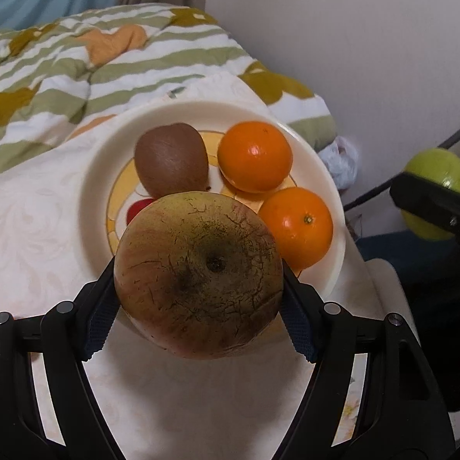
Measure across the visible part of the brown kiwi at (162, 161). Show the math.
Real size ≈ 5.1 cm
Edges: (135, 166), (207, 154)
Apparent size = √((207 − 135)² + (166 − 154)²) = 73 px
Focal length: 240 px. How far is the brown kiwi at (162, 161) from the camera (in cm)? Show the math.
Depth = focal length × real size ÷ apparent size = 240 × 5.1 ÷ 73 = 16.8 cm
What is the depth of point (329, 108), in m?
0.631
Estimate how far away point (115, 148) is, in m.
0.175
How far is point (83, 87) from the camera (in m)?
0.479
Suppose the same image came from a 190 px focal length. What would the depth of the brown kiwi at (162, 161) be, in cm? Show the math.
Depth = focal length × real size ÷ apparent size = 190 × 5.1 ÷ 73 = 13.3 cm
